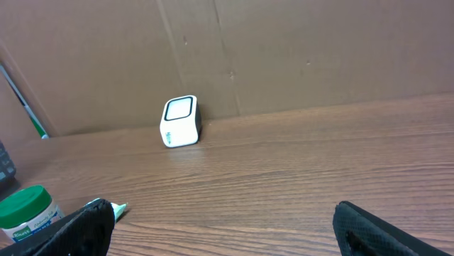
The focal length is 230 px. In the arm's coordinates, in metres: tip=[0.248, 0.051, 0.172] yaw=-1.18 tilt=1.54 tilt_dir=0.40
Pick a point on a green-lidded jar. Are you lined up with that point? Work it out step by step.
Green-lidded jar: at (30, 212)
Spot straight below the gripper: below the picture
Offset right in the picture ≈ -0.315 m
Offset up in the picture ≈ 0.170 m
Picture right, in the arm's axes = (cos(yaw), sin(yaw)) = (cos(-1.18), sin(-1.18)) = (0.381, -0.925)
Picture up, in the arm's axes = (-sin(yaw), cos(yaw)) = (0.925, 0.381)
Move = offset right × picture right + offset up × picture up = -0.315 × (0.381, -0.925) + 0.170 × (0.925, 0.381) = (0.037, 0.356) m
Target = tip + move = (0.248, 0.051) + (0.037, 0.356) = (0.285, 0.407) m
Length of the move = √(0.037² + 0.356²) = 0.358 m
Lined up (within 0.02 m)? 0.358 ≥ 0.02, so no
